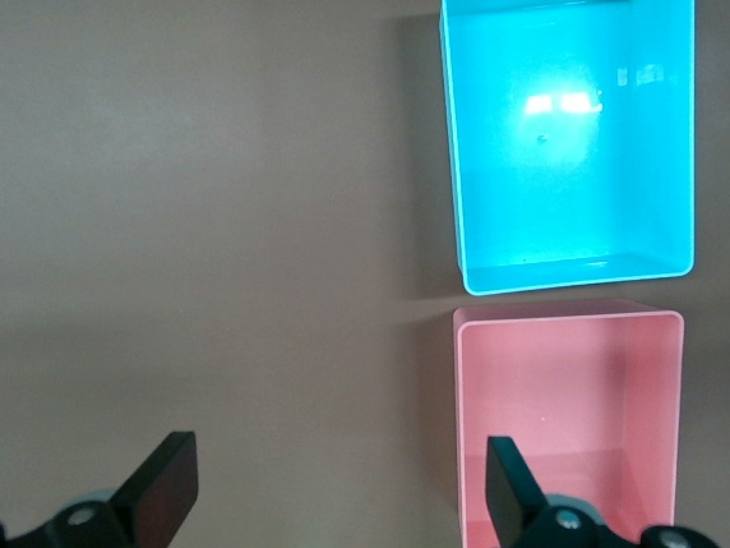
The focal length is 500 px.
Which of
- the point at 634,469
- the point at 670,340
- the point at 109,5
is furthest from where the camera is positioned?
the point at 634,469

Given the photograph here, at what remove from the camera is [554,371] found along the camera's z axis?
0.631m

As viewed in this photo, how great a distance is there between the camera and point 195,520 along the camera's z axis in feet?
2.242

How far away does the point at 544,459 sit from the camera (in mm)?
652

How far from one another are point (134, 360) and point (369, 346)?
1.002ft

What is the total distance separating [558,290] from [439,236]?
0.165m

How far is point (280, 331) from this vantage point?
2.078 ft

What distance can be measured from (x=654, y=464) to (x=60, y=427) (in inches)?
29.88

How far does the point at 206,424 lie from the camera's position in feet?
2.161

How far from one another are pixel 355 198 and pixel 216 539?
0.505 meters

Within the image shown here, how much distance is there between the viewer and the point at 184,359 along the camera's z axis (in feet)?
2.114

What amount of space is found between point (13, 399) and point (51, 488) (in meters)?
0.134

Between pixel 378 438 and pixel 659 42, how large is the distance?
56.9cm

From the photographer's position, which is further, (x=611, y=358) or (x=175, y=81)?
(x=611, y=358)

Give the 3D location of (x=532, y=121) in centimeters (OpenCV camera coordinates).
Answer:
(20.1, -18.2, 58.1)

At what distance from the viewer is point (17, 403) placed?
66.3cm

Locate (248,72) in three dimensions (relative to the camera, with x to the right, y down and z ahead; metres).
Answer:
(-0.138, -0.238, 0.581)

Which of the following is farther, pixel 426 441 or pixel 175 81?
pixel 426 441

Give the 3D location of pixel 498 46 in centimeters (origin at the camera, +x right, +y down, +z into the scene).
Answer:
(15.6, -26.7, 56.8)

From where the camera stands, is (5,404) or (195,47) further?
(5,404)

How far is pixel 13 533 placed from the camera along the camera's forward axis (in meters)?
0.695

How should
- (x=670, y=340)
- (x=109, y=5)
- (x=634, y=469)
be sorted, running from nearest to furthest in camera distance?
(x=670, y=340), (x=109, y=5), (x=634, y=469)

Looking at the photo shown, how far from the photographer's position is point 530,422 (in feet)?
2.114
